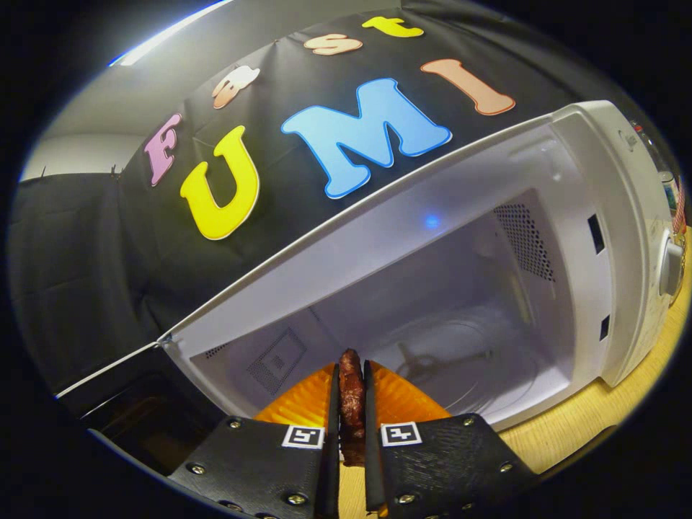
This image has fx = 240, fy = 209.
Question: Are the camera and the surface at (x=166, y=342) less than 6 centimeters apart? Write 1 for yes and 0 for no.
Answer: 0

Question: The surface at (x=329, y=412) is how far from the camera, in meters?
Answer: 0.079 meters.

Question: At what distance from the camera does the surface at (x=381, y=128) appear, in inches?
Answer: 17.9 inches.

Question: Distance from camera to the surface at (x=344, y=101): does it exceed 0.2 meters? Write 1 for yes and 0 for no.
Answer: 1

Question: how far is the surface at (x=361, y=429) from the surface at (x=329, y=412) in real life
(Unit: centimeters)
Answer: 1.7 centimeters.

